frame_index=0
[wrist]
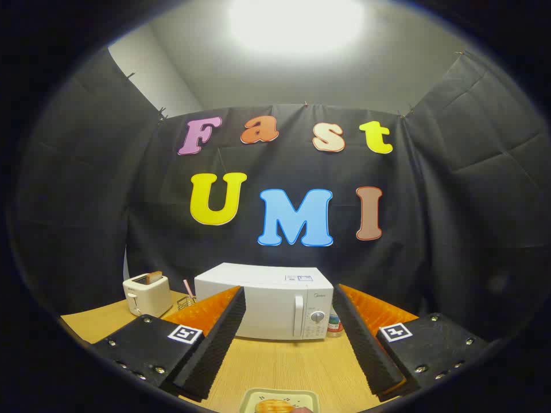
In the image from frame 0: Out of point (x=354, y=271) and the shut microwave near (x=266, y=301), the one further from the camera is point (x=354, y=271).
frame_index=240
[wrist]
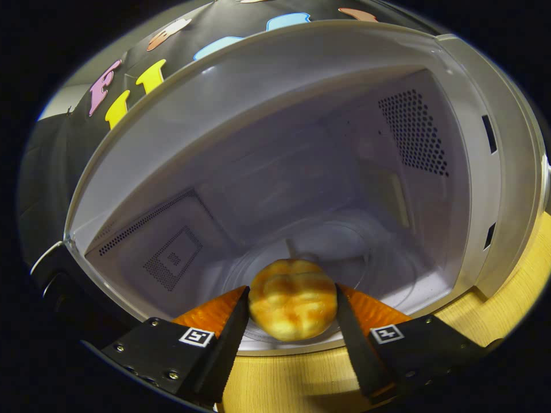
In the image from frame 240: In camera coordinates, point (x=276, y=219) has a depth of 0.311 m.
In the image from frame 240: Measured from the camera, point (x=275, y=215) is 0.308 m away.
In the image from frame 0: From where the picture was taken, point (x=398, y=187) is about 0.811 m away.
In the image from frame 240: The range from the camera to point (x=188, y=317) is 0.083 m.
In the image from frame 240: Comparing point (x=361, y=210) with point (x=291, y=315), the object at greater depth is point (x=361, y=210).
